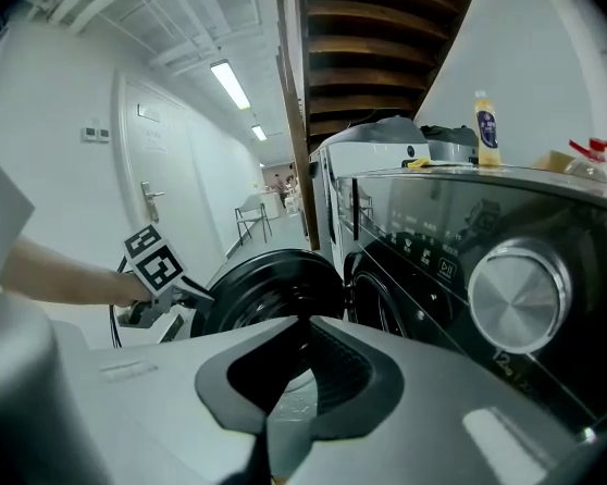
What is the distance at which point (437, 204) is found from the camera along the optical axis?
0.112 metres

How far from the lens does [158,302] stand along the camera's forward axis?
0.598 ft

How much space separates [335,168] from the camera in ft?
2.379

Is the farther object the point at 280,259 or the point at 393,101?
the point at 393,101

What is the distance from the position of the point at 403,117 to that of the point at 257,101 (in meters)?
2.817

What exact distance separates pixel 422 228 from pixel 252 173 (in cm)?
423.7

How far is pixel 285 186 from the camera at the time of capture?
3.738 metres

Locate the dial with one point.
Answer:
(519, 294)

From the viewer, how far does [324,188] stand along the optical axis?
0.888 metres

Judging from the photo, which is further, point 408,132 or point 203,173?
point 203,173

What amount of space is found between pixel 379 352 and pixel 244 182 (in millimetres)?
3690

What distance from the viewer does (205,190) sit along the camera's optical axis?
184.6cm

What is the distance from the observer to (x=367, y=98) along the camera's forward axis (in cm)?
112.8

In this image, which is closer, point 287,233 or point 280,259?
point 280,259

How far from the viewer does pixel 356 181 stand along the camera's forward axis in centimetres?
28.1

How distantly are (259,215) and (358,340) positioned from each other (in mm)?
3044

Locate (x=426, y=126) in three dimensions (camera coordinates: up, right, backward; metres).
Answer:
(0.733, 0.783, -0.761)

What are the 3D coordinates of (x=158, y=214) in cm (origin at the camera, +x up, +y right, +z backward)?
(22.6, -121.1, -110.5)
